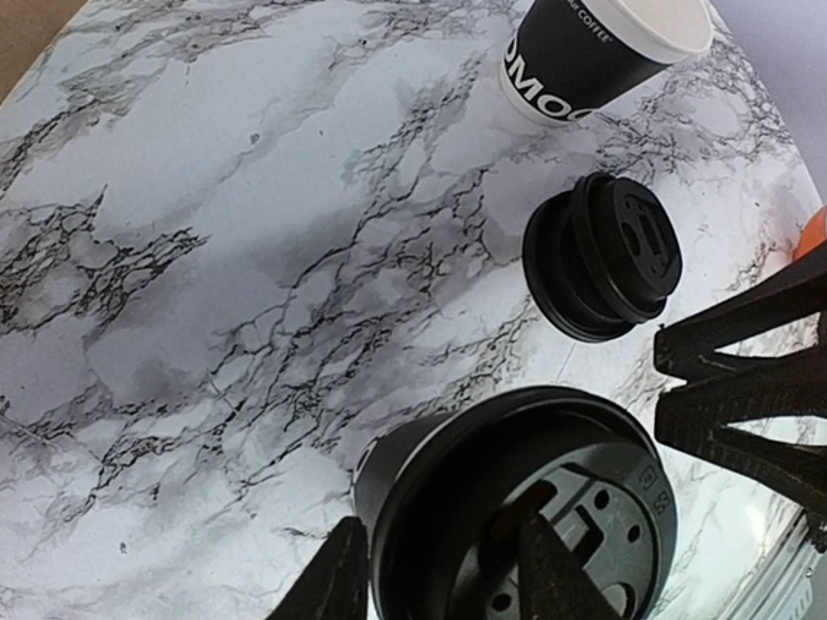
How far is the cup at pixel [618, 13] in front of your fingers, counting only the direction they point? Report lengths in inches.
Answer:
about 6.0 in
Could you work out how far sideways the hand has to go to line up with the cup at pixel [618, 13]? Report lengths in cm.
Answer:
7.7 cm to the right
